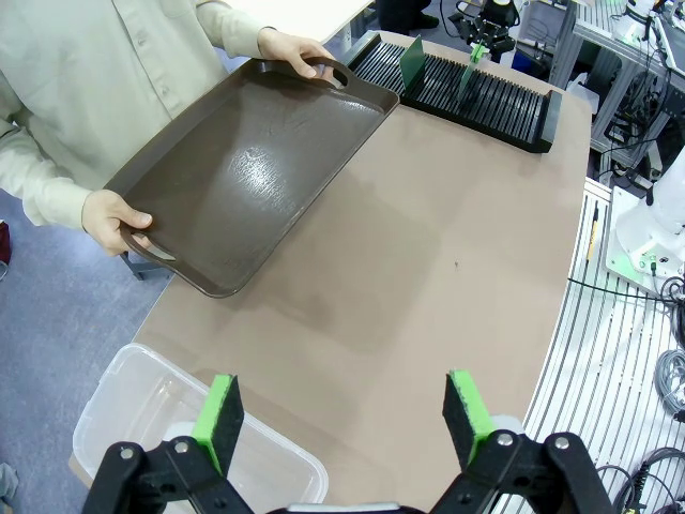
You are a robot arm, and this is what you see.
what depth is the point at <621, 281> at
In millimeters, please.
about 690 millimeters
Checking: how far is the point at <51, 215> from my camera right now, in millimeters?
about 433 millimeters
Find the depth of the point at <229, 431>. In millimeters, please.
about 117 millimeters
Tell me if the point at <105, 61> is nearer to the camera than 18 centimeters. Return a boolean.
false
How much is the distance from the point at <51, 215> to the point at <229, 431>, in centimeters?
about 50.1 centimeters
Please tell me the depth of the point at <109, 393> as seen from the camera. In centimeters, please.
about 44.1 centimeters
